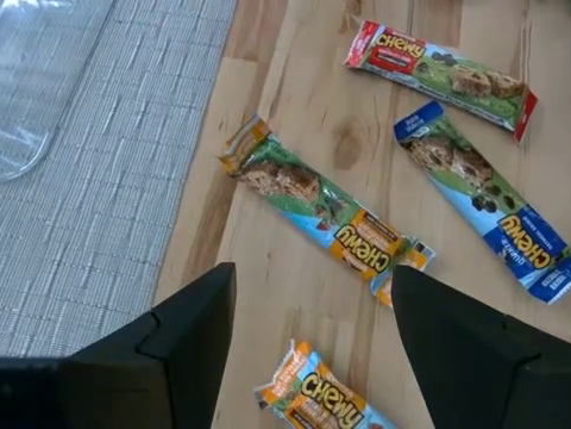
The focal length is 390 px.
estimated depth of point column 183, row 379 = 6.5 cm
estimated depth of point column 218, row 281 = 9.2 cm
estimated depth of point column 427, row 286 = 9.0 cm
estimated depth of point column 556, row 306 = 22.6 cm
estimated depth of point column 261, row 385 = 21.3 cm
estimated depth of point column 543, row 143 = 26.2 cm
